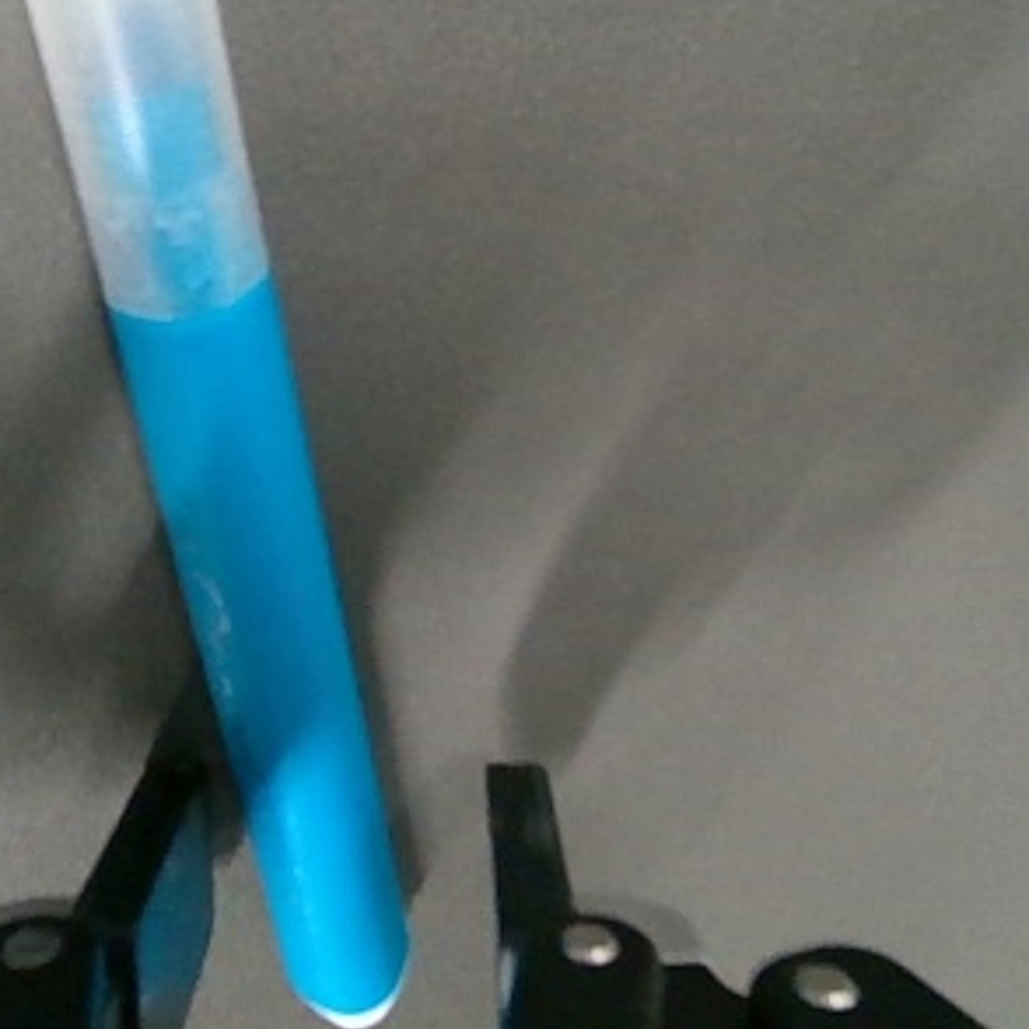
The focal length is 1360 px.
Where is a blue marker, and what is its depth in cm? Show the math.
Position in the image: (232, 631)
Edge pixels: (153, 476), (305, 438)
Size in pixels = √((305 − 153)² + (476 − 438)²) = 157 px
True size ≈ 1.6 cm
Distance from the camera = focal length × true size / size in pixels = 1360 × 1.6 / 157 = 13.9 cm
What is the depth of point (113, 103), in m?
0.12
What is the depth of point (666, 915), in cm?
19.3
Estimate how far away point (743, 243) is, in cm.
15.0
